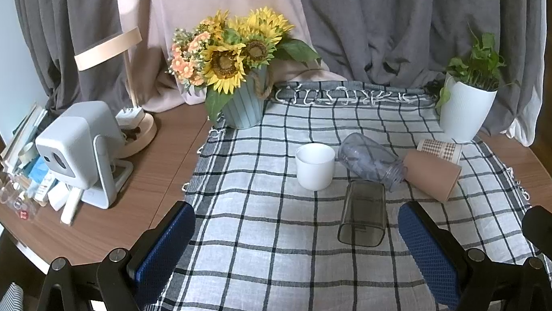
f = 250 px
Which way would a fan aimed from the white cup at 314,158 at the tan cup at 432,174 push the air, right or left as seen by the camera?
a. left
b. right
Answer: b. right
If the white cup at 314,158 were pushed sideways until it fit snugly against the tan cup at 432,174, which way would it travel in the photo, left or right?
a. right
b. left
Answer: a. right
